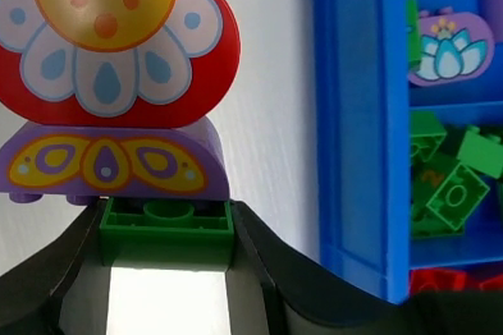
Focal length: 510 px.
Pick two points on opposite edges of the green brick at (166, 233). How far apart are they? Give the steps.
Physical size ≈ 1.8 cm
Opposite edges: (166, 267), (167, 199)
Size in pixels = √((167 - 166)² + (267 - 199)²) = 68 px
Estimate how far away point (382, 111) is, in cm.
23.0
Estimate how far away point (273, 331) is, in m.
0.077
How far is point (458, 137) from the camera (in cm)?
29.1
